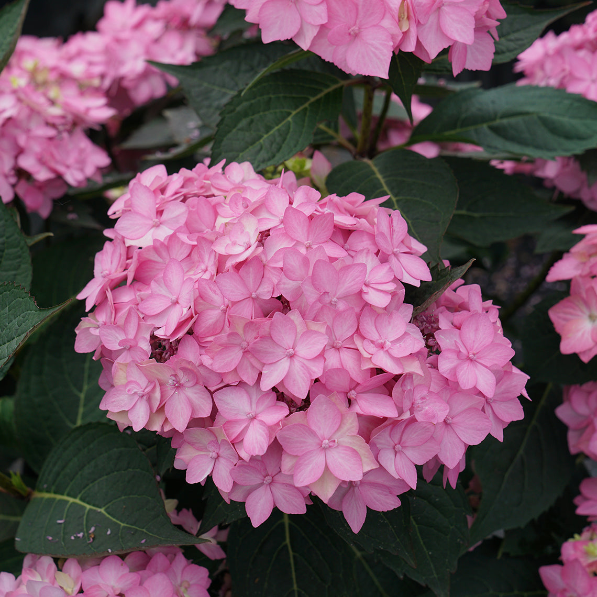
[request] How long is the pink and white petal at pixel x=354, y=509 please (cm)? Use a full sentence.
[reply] Measured end to end, the pink and white petal at pixel x=354, y=509 is approximately 1.6 cm.
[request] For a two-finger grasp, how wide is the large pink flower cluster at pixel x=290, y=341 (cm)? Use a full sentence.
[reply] Width-wise, the large pink flower cluster at pixel x=290, y=341 comes in at 16.0 cm.
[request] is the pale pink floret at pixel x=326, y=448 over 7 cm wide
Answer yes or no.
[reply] No.
